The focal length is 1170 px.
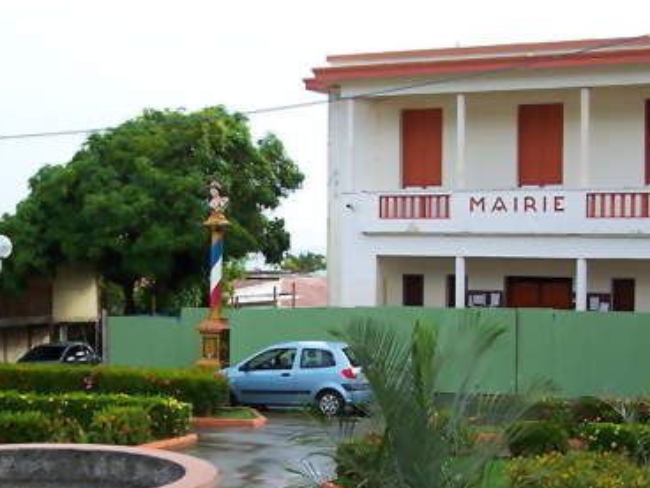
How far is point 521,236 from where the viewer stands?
25921 millimetres

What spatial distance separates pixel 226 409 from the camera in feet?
73.1

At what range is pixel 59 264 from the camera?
34.2 meters

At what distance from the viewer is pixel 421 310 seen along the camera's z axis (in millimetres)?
23853

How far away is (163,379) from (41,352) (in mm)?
11008

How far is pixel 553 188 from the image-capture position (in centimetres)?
2542

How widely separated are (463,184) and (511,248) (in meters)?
1.96

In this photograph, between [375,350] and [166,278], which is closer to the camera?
[375,350]

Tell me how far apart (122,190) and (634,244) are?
1384cm

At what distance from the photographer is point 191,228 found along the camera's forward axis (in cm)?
3151

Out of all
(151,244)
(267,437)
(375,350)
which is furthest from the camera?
(151,244)

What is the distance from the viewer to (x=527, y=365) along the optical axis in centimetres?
2339

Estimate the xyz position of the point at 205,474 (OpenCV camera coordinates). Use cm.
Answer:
(-131, 253, 1266)

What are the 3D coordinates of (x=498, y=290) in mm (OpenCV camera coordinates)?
(4096, 1113, 27829)

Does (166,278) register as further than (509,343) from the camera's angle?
Yes

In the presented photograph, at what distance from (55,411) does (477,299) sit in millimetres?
12031

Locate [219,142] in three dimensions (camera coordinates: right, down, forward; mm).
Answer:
(-3017, -2909, 33525)

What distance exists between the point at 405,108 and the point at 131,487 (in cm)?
1642

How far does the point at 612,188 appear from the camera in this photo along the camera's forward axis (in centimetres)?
2511

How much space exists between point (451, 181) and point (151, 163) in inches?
352

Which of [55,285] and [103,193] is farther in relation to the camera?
[55,285]

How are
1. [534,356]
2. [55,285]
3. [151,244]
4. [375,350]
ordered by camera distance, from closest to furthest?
[375,350] → [534,356] → [151,244] → [55,285]

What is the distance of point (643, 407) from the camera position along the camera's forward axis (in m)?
17.4
